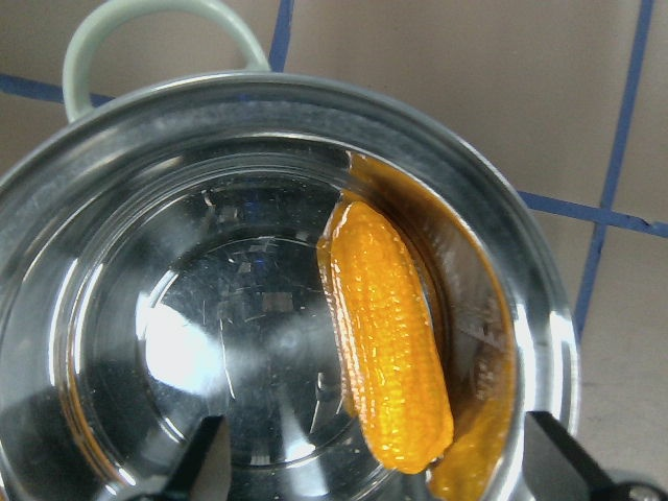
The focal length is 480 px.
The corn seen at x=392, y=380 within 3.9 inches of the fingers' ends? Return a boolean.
true
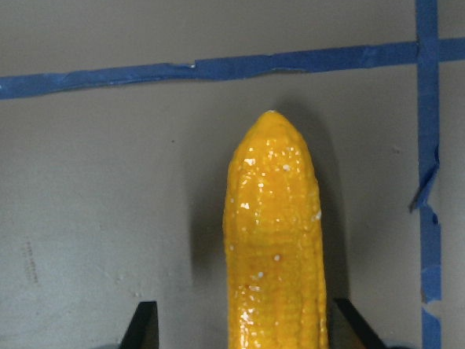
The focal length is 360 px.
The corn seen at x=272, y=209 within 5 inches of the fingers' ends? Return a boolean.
true
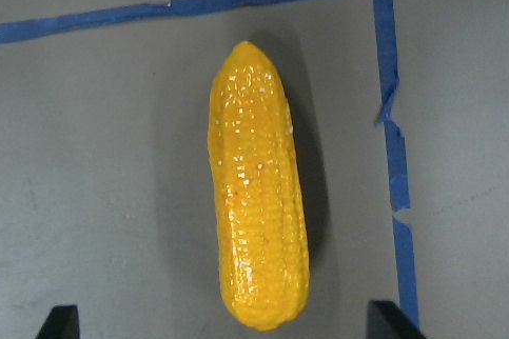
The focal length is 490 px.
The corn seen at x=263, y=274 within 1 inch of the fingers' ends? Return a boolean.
false
